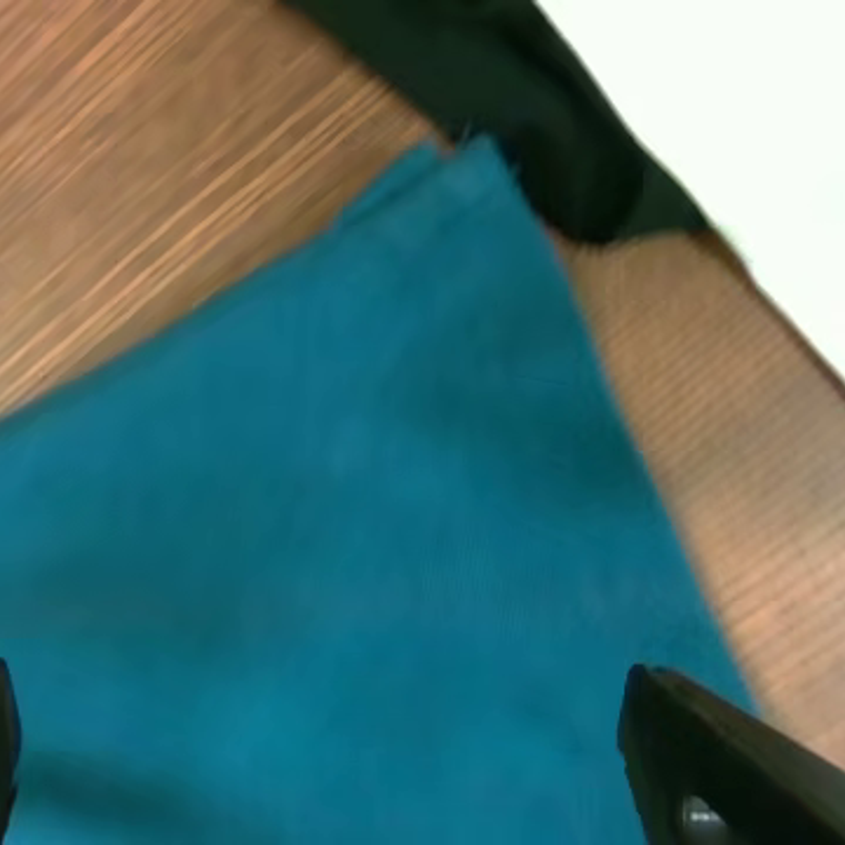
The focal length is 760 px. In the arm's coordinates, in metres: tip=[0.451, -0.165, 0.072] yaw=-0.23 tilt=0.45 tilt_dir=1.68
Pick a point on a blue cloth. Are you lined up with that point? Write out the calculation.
Blue cloth: pixel (303, 552)
Where the gripper would land: (391, 574)
Gap right in the image ~ -0.020 m
Gap up in the image ~ 0.003 m
Image right, in the arm's axes = (cos(yaw), sin(yaw)) = (cos(-0.23), sin(-0.23)) = (0.974, -0.228)
Image up, in the arm's axes = (-sin(yaw), cos(yaw)) = (0.228, 0.974)
Move = gap right * image right + gap up * image up = -0.020 * (0.974, -0.228) + 0.003 * (0.228, 0.974) = (-0.019, 0.007) m
Goal = tip + move = (0.451, -0.165) + (-0.019, 0.007) = (0.432, -0.158) m
Distance to move = sqrt((-0.019)**2 + 0.007**2) = 0.02025 m
Lined up (within 0.02 m)? 0.02025 >= 0.02, so no
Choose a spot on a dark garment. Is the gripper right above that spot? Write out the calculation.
Dark garment: pixel (475, 57)
Where the gripper would land: (391, 574)
Gap right in the image ~ 0.017 m
Gap up in the image ~ 0.111 m
Image right, in the arm's axes = (cos(yaw), sin(yaw)) = (cos(-0.23), sin(-0.23)) = (0.974, -0.228)
Image up, in the arm's axes = (-sin(yaw), cos(yaw)) = (0.228, 0.974)
Move = gap right * image right + gap up * image up = 0.017 * (0.974, -0.228) + 0.111 * (0.228, 0.974) = (0.042, 0.104) m
Goal = tip + move = (0.451, -0.165) + (0.042, 0.104) = (0.493, -0.061) m
Distance to move = sqrt(0.042**2 + 0.104**2) = 0.112 m
Lined up (within 0.02 m)? 0.112 >= 0.02, so no
